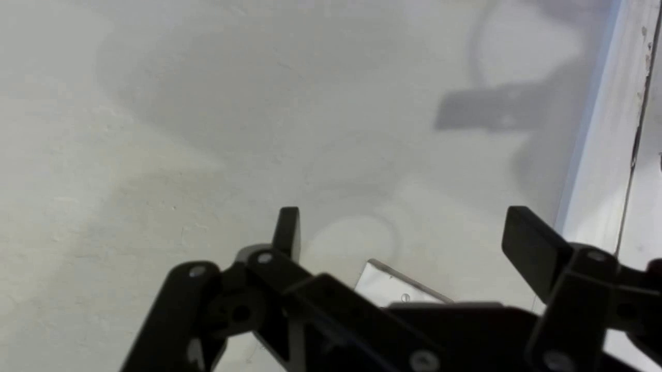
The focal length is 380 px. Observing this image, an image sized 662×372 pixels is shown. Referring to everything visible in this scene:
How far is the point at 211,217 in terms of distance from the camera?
12.32 inches

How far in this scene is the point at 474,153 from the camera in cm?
36.2

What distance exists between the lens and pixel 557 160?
0.372 m

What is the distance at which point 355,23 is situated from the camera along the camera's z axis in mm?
371

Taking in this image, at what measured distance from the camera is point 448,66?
377 millimetres

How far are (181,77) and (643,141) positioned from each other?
457 mm

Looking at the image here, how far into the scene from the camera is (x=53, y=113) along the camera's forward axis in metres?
0.310

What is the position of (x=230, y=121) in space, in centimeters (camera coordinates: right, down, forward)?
(-9.0, -5.8, 33.2)

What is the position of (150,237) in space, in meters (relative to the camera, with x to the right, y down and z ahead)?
(-0.145, 0.040, 0.302)

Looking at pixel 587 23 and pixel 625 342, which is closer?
pixel 625 342

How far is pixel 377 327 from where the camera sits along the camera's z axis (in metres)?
0.079

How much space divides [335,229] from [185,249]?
0.123 m

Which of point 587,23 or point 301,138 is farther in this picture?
point 587,23

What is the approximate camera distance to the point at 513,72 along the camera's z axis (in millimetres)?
387

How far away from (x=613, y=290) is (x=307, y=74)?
30.4 centimetres

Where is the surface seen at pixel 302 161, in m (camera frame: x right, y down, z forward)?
(-0.026, -0.022, 0.334)

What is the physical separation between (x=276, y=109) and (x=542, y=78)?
10.78 inches

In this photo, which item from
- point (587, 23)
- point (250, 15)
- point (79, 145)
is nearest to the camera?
point (79, 145)

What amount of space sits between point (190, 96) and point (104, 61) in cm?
7.8

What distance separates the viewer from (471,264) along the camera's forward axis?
33.2 centimetres

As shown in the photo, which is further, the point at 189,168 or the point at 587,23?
the point at 587,23

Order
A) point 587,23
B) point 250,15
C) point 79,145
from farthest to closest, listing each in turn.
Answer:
point 587,23 > point 250,15 > point 79,145

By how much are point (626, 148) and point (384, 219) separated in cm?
26.5
